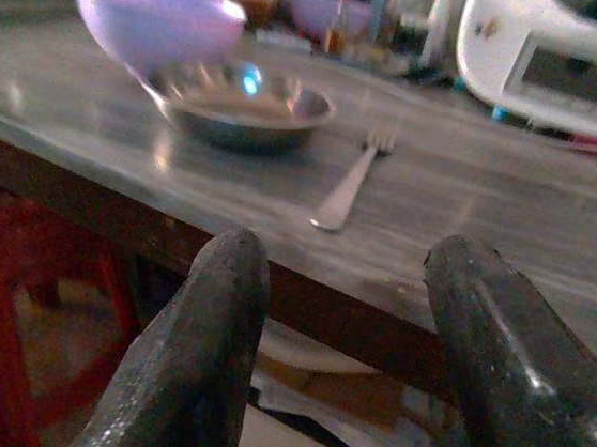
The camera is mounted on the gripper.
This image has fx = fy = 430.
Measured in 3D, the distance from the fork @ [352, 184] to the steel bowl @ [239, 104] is 0.120 m.
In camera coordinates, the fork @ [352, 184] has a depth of 0.264 m.
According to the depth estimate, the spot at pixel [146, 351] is 0.062 m from the camera.
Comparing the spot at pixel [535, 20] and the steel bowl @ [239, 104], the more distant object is the spot at pixel [535, 20].
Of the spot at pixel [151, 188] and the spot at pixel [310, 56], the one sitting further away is the spot at pixel [310, 56].
